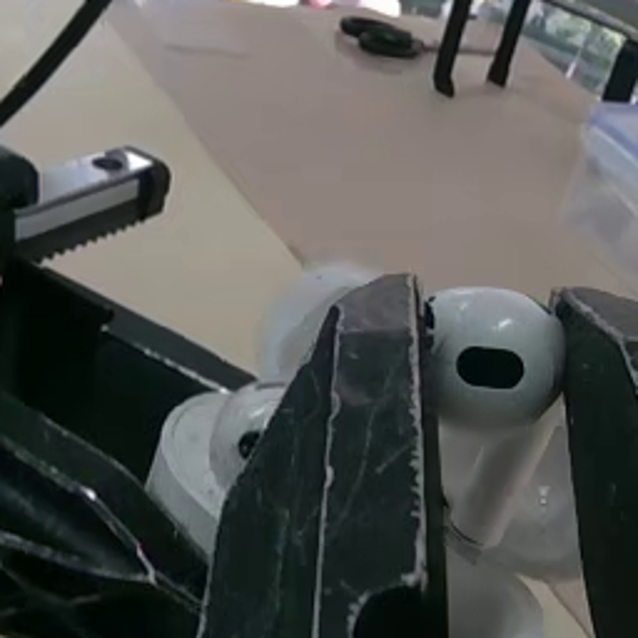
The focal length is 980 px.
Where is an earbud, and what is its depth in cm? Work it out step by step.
Position in the image: (492, 337)
Edge pixels: (494, 287), (494, 429)
Size in the image = 429 - 287 = 142 px
True size: about 1.4 cm
Distance from the camera = focal length * true size / size in the image = 980 * 1.4 / 142 = 9.7 cm
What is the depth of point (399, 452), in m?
0.066
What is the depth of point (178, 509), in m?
0.106
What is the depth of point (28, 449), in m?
0.110
